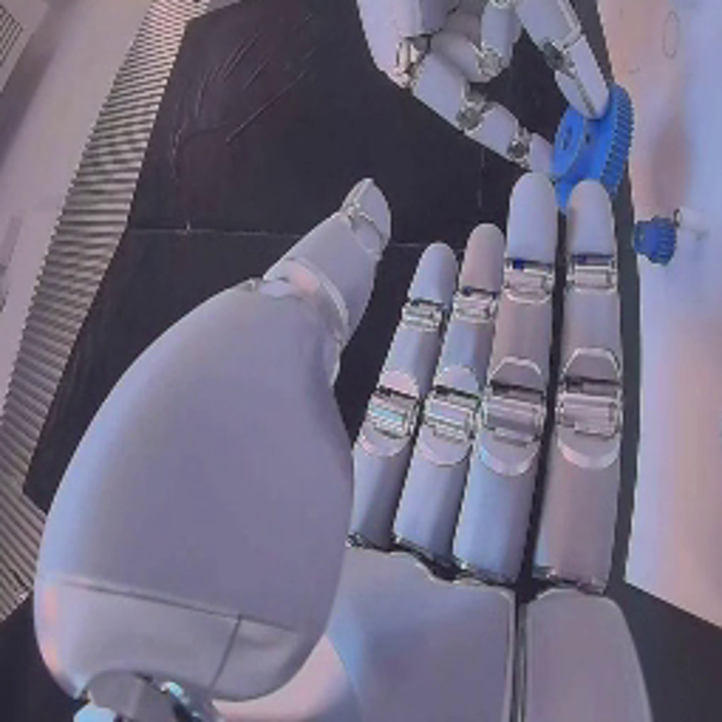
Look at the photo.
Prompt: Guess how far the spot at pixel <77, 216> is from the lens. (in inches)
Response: approx. 44.2 in

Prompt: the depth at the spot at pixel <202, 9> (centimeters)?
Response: approx. 109.8 cm

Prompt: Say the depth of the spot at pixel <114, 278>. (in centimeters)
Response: approx. 97.6 cm

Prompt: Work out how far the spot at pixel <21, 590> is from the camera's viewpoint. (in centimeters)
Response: approx. 90.5 cm

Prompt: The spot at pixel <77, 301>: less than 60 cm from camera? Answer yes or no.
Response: no

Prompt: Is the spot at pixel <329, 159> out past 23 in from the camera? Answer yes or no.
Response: yes

